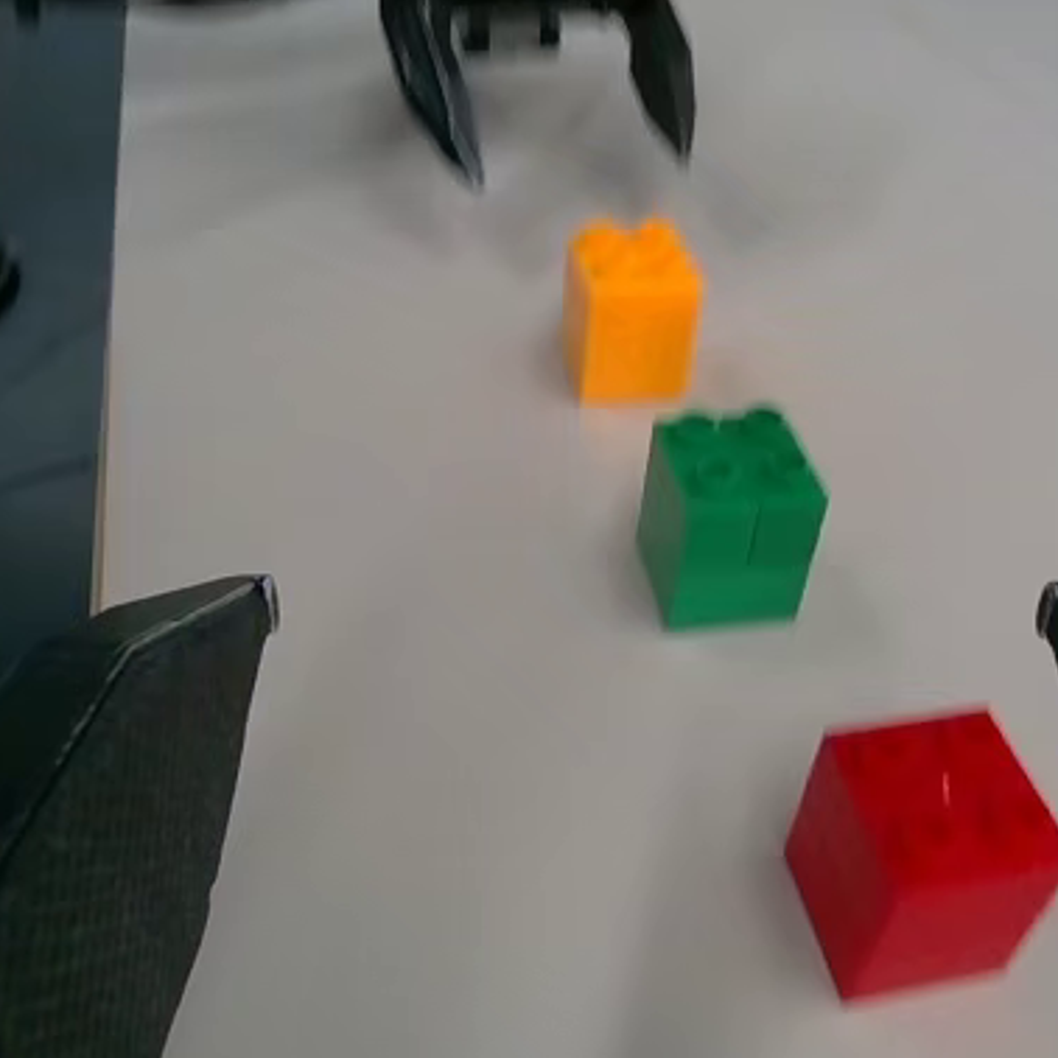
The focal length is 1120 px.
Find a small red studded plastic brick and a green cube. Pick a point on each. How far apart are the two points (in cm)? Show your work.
Small red studded plastic brick: pixel (927, 852), depth ~ 16.9 cm
Green cube: pixel (734, 494), depth ~ 22.7 cm
Offset in the image plane ~ 6.1 cm
Depth offset = 22.7 - 16.9 = 5.8 cm
Total distance = sqrt(offset in the image plane**2 + depth offset**2) = sqrt(6.1**2 + 5.8**2) = 8.4 cm
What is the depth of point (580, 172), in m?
0.408
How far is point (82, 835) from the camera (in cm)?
6.4
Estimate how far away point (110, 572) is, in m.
0.250
